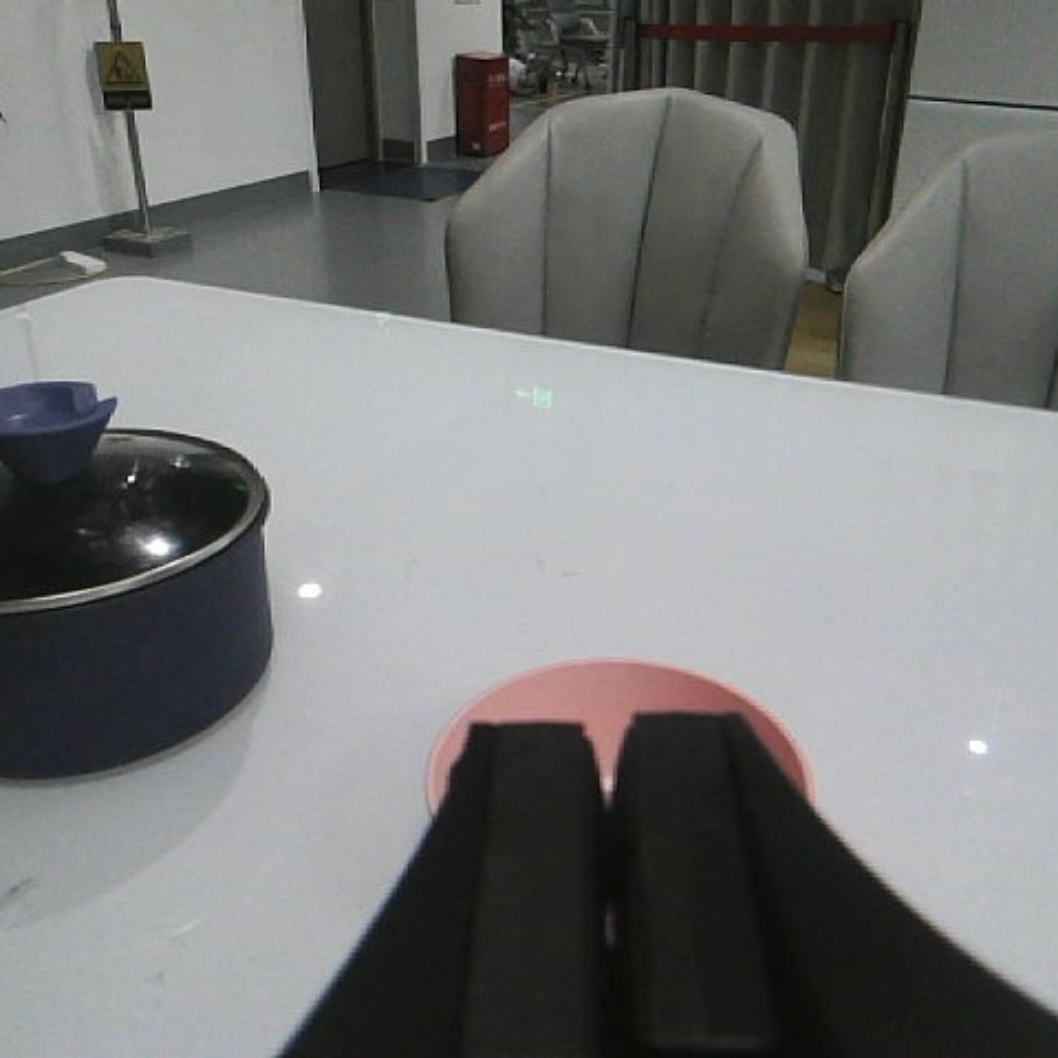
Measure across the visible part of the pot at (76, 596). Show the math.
Real span ≈ 16.8 cm
Edges: (77, 384), (77, 774)
Apparent span = 774 − 384 = 390 px
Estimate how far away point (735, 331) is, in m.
1.28
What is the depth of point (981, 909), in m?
0.40
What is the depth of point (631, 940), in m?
0.08
